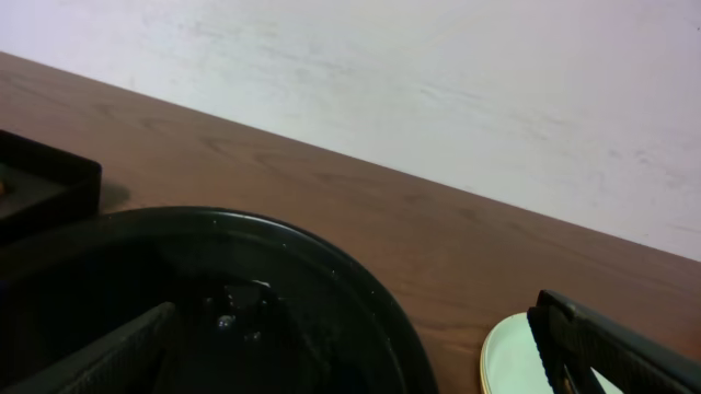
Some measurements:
What's the range from the camera to the spot at pixel [422, 370]? Tell me briefly. Answer: About 27.7cm from the camera.
how far between the spot at pixel [422, 370] and the spot at pixel [486, 117]
Tell me briefly. Answer: Around 41.2cm.
Depth comparison between the spot at pixel [364, 335] and the spot at pixel [306, 41]: which is farther? Answer in a sentence. Answer: The spot at pixel [306, 41], it's more distant.
Could you work out the distance between the spot at pixel [598, 152] and the spot at pixel [306, 41]? Tell me briefly. Answer: Somewhere around 48.9cm.
What's the depth of the spot at pixel [486, 117] in this frame? Tell me briefly. Answer: 55.5cm or so.
How far does the camera sit from the spot at pixel [598, 152]? Tell me briefly. Answer: Maybe 54.7cm.
Distance of the spot at pixel [347, 23] from the lens? Answer in a sentence. Answer: It's 53.6cm away.
